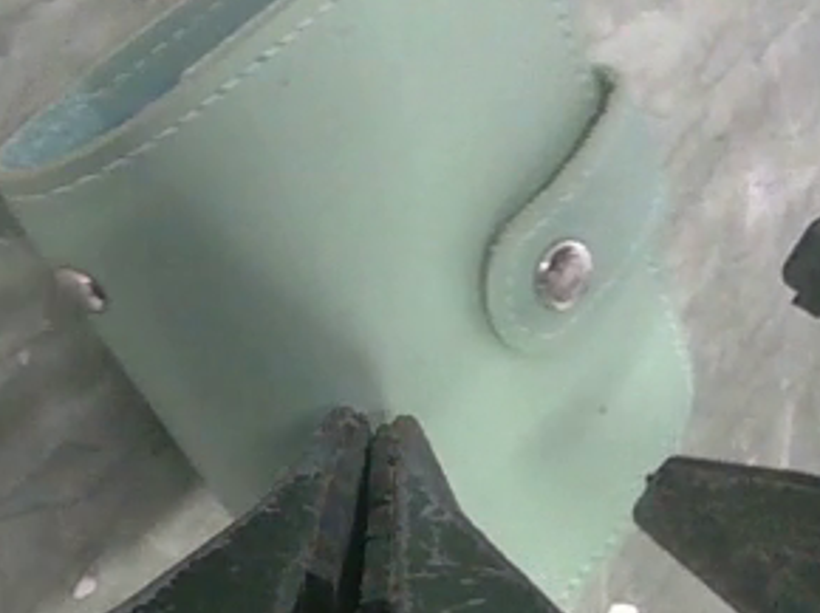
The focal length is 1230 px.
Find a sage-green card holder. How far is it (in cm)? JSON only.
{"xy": [332, 193], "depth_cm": 13.9}
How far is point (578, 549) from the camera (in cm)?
18.5
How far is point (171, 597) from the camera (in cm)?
8.9
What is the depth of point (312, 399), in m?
0.145
